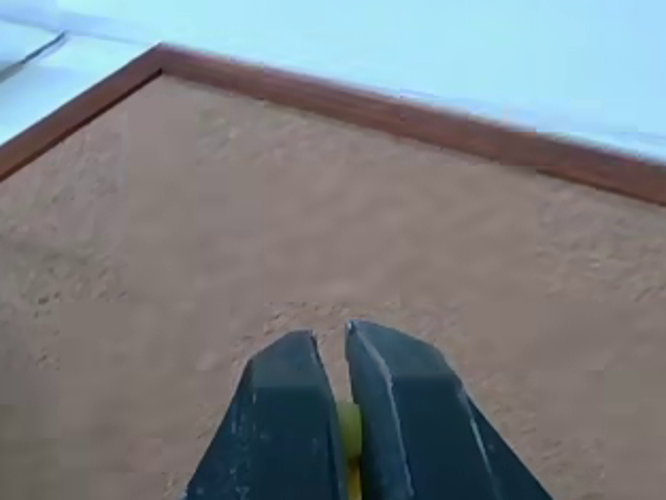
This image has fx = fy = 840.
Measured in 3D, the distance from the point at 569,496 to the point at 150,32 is 0.31 meters.
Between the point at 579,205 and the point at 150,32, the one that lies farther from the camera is the point at 150,32.
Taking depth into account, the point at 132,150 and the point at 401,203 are 0.11 meters apart.
